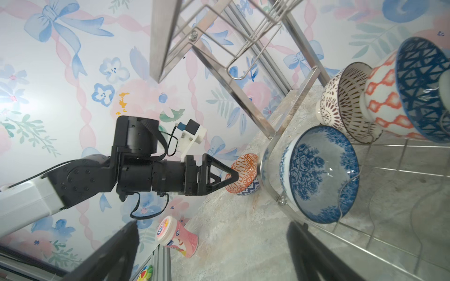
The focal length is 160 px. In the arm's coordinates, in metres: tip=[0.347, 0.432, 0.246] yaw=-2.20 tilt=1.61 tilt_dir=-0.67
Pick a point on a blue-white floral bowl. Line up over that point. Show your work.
Blue-white floral bowl: at (321, 172)
Going straight down, the gripper lands: below the picture
Error right in the picture ≈ 0.085 m
Error up in the picture ≈ 0.143 m
Picture right, in the arm's axes = (cos(yaw), sin(yaw)) = (cos(-2.20), sin(-2.20)) = (-0.589, -0.808)
Picture up, in the arm's axes = (-sin(yaw), cos(yaw)) = (0.808, -0.589)
Move = error right · picture right + error up · picture up = 0.085 · (-0.589, -0.808) + 0.143 · (0.808, -0.589) = (0.065, -0.153) m
Target = tip + move = (0.347, 0.432) + (0.065, -0.153) = (0.412, 0.279) m
Length of the move = √(0.065² + (-0.153)²) = 0.166 m
Lined up to begin with (within 0.02 m)? 0.166 ≥ 0.02, so no
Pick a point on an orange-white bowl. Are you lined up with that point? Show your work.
Orange-white bowl: at (384, 102)
Going straight down, the gripper lands: below the picture
Error right in the picture ≈ 0.174 m
Error up in the picture ≈ 0.107 m
Picture right, in the arm's axes = (cos(yaw), sin(yaw)) = (cos(-2.20), sin(-2.20)) = (-0.589, -0.808)
Picture up, in the arm's axes = (-sin(yaw), cos(yaw)) = (0.808, -0.589)
Move = error right · picture right + error up · picture up = 0.174 · (-0.589, -0.808) + 0.107 · (0.808, -0.589) = (-0.016, -0.204) m
Target = tip + move = (0.347, 0.432) + (-0.016, -0.204) = (0.331, 0.228) m
Length of the move = √((-0.016)² + (-0.204)²) = 0.205 m
Lined up (within 0.02 m)? 0.205 ≥ 0.02, so no
